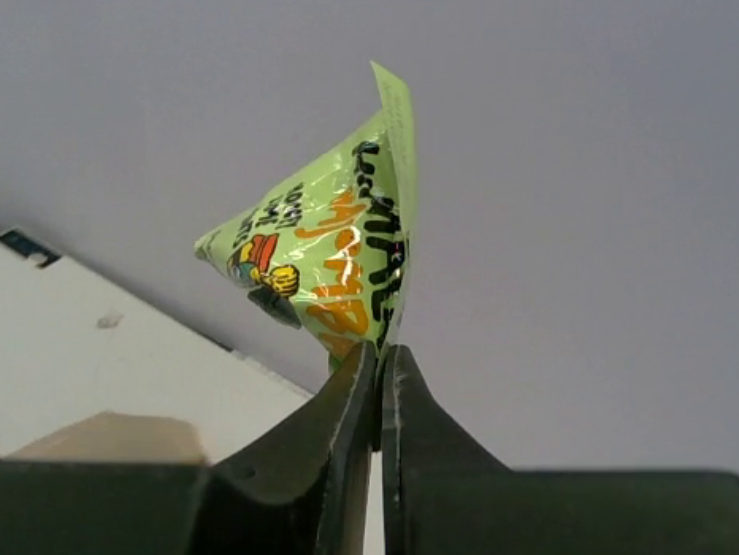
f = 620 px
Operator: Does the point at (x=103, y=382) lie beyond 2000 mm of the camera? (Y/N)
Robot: N
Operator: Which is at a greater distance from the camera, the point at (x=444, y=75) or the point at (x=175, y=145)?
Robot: point at (x=175, y=145)
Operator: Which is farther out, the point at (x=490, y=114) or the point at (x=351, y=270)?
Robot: point at (x=490, y=114)
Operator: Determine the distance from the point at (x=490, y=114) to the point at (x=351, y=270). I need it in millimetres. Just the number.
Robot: 296
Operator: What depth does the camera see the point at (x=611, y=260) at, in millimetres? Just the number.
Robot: 415
